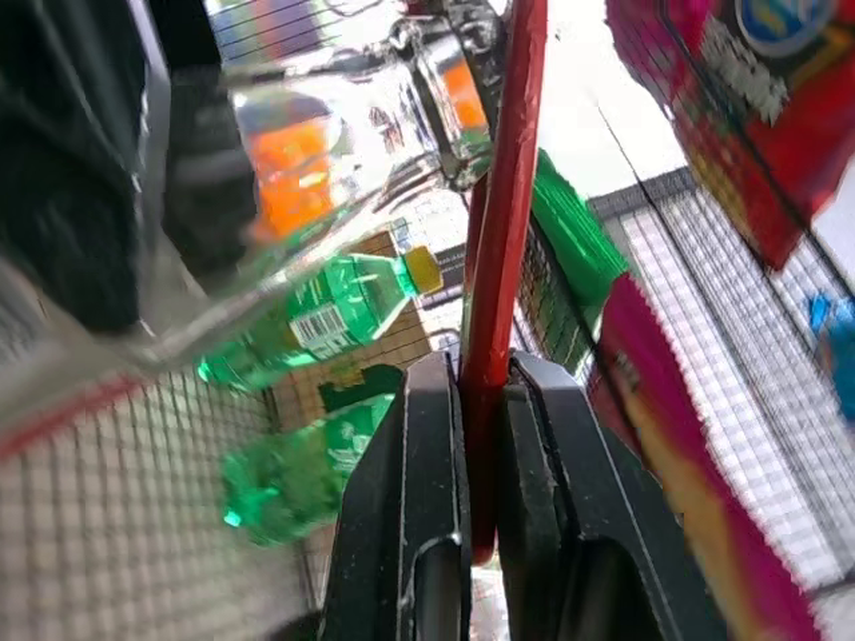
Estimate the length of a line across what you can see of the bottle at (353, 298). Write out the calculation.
True size ≈ 14.7 cm
Edge pixels: (237, 389), (421, 247)
Size in pixels = √((421 - 237)² + (389 - 247)²) = 232 px
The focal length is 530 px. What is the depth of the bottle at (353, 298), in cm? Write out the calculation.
Depth = focal length × true size / size in pixels = 530 × 14.7 / 232 = 33.6 cm
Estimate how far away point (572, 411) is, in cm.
7.3
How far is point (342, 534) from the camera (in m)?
0.06
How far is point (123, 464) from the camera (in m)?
0.21
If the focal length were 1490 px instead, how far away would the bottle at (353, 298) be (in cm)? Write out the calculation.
Depth = focal length × true size / size in pixels = 1490 × 14.7 / 232 = 94.4 cm
